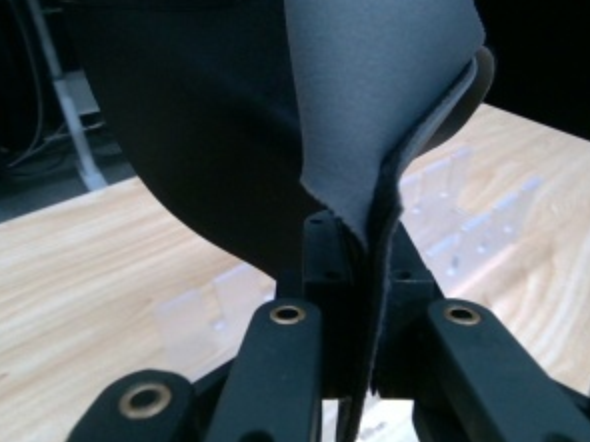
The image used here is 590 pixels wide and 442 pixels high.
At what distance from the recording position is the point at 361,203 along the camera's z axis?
0.078m

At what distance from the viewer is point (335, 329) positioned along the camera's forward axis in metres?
0.083

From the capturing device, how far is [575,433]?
49mm

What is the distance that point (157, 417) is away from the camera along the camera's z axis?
5.5 cm

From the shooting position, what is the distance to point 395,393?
87 mm

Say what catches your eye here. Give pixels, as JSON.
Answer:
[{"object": "dark grey rubbery sheet", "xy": [353, 111]}]

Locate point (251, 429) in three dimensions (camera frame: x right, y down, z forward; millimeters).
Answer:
(-5, 24, 51)

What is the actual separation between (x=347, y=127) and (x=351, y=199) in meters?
0.013

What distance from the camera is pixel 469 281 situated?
0.453 m

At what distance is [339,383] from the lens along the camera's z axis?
8.6 cm

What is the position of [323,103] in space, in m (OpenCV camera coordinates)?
(0.005, -0.019, 0.071)

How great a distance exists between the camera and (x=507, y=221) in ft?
1.513

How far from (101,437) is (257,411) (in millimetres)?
19
